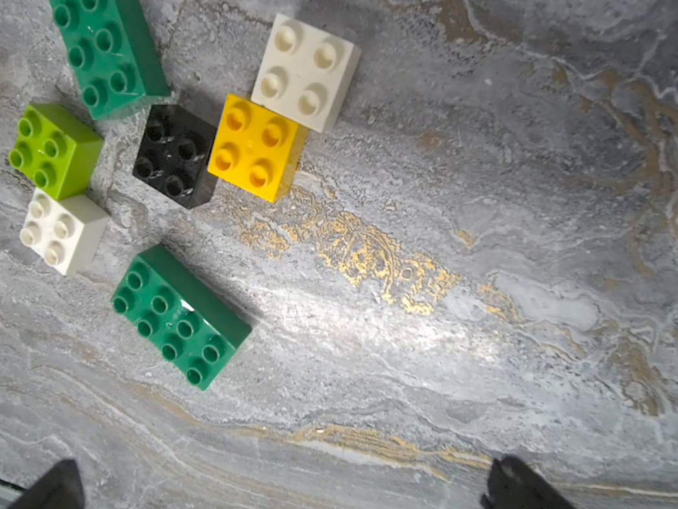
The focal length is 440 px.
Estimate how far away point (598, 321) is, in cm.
16.8
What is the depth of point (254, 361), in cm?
22.2
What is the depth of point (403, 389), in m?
0.200
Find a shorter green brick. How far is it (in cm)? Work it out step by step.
Position in the image: (175, 311)
Endpoints: (128, 270), (228, 362)
Apparent span = √((228 - 128)² + (362 - 270)²) = 136 px
Actual span ≈ 6.2 cm
Depth = focal length · actual span / apparent span = 440 · 6.2 / 136 = 20.1 cm
